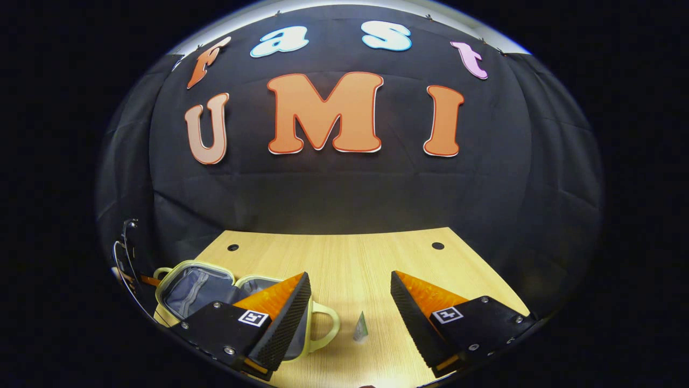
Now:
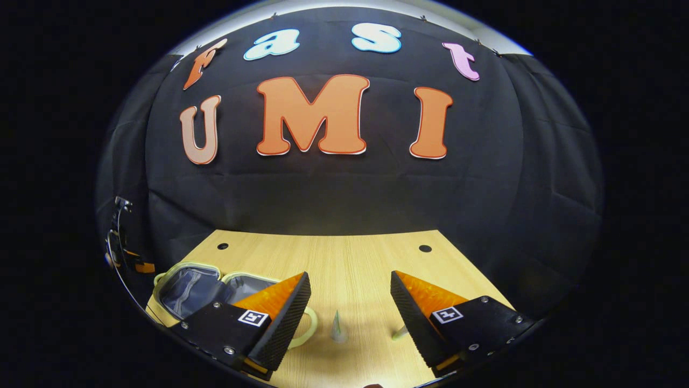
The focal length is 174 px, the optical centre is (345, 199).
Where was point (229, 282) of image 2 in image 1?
[243, 286]
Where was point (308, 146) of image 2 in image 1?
[322, 144]
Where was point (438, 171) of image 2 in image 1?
[451, 169]
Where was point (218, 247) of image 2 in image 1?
[228, 248]
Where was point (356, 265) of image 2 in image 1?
[371, 264]
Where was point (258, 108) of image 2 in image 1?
[268, 105]
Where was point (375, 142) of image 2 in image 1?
[390, 140]
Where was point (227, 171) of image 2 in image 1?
[236, 171]
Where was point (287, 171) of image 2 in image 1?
[300, 170]
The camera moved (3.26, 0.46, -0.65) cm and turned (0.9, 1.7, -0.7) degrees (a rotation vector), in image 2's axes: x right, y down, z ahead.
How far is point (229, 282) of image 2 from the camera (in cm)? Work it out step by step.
Same point in image 1: (243, 286)
Lens distortion: too large to triangulate
Estimated depth ~ 35.5 cm
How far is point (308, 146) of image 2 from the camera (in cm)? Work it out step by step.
Same point in image 1: (322, 144)
Lens distortion: too large to triangulate
Estimated depth ~ 53.3 cm
